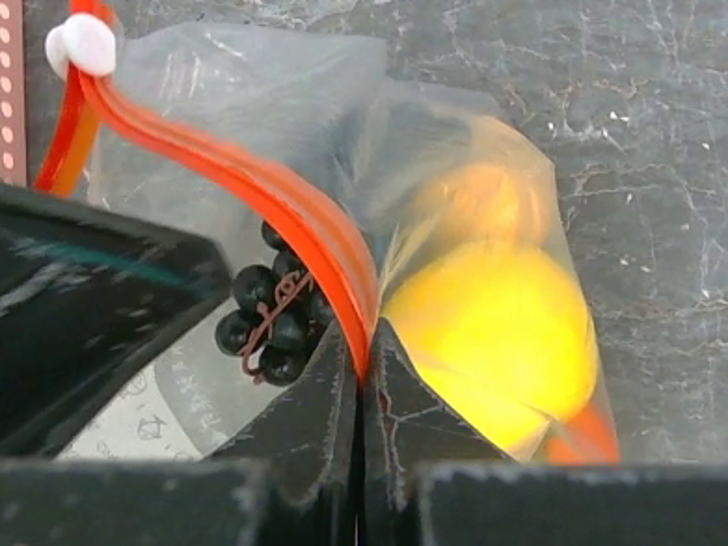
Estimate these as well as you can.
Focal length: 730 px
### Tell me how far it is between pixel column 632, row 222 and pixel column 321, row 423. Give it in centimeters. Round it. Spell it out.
Thirty centimetres

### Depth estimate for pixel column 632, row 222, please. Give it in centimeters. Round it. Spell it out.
Thirty-six centimetres

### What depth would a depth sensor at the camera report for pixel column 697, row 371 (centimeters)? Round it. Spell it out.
Thirty-four centimetres

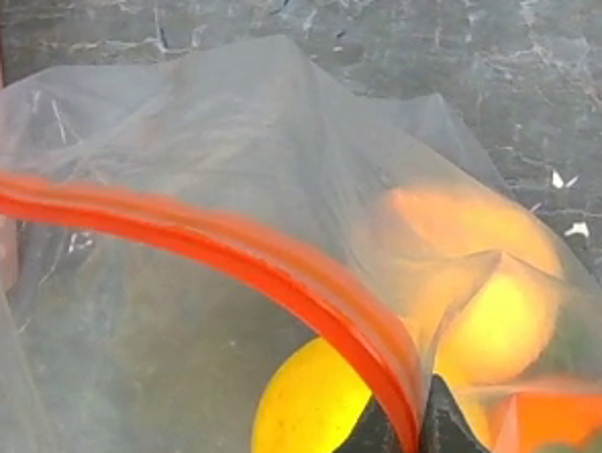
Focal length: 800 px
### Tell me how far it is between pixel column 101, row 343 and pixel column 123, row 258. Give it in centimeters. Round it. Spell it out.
Four centimetres

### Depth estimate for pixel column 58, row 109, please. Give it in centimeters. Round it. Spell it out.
Forty-one centimetres

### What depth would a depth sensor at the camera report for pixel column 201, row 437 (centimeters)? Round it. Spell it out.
Thirty-six centimetres

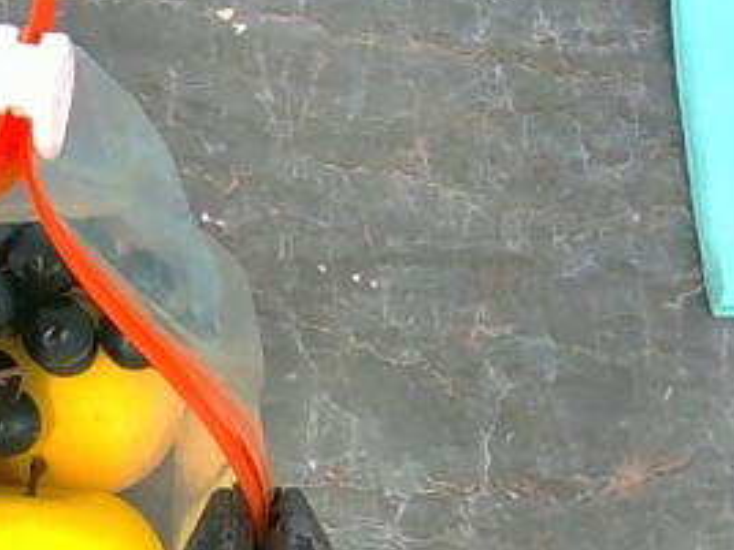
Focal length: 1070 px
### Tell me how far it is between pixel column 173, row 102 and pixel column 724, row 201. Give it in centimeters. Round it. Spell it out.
Twenty-three centimetres

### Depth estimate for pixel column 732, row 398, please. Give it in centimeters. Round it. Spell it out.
Forty-five centimetres

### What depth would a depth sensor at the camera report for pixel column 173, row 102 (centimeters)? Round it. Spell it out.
Forty centimetres

